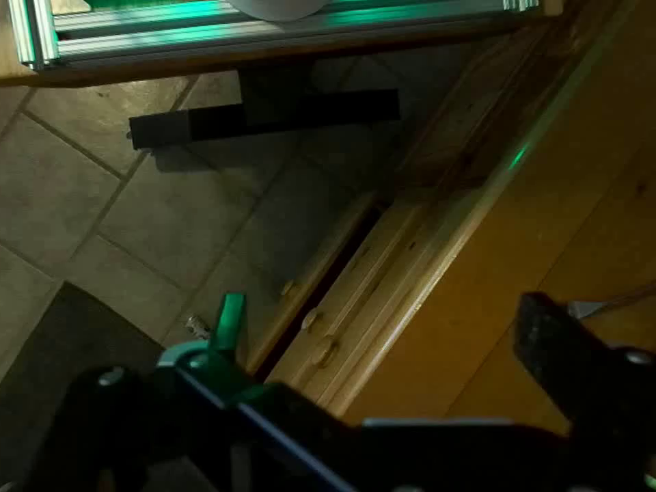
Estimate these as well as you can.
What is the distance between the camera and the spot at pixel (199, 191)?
Close to 1.24 metres.
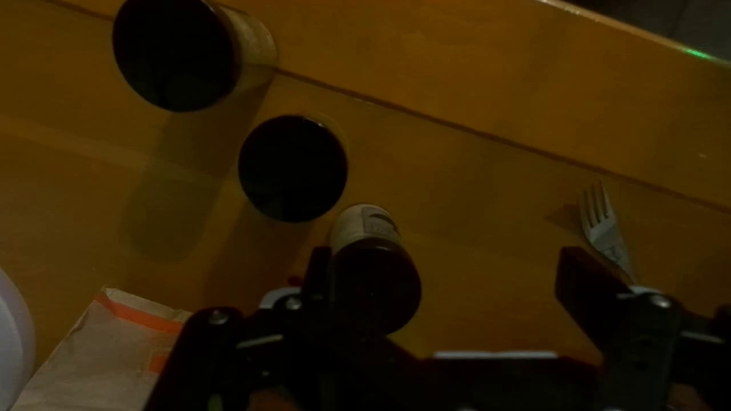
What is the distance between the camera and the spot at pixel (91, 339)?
Close to 0.22 metres.
